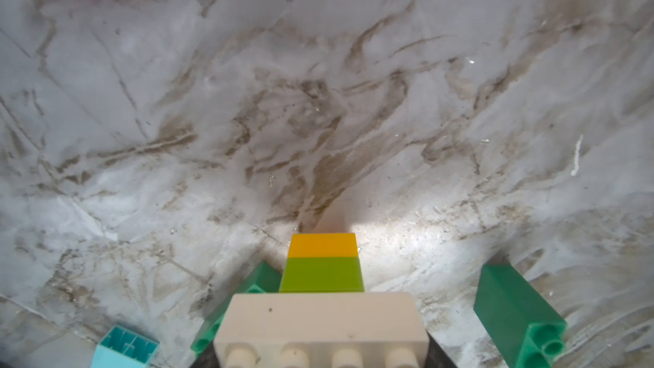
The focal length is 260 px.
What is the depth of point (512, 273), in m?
0.14
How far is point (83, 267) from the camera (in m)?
0.15
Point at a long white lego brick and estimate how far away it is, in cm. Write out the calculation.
Pixel: (313, 352)
Edge pixels: (217, 354), (426, 354)
Size in the image = 426 - 217 = 209 px
True size ~ 6.2 cm
Depth = focal length * true size / size in the image = 260 * 6.2 / 209 = 7.7 cm
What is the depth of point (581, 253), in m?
0.14
